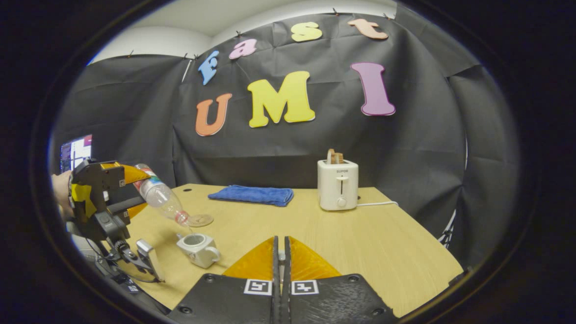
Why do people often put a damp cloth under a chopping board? It keeps the board from sliding around while they cut.
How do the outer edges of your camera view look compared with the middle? Dark and curved, like a fisheye
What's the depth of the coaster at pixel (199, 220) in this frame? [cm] 39.6 cm
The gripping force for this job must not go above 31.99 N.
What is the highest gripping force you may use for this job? 31.99 N
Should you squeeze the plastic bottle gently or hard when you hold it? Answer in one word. Gently
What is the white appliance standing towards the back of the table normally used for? It is normally used for toasting slices of bread.
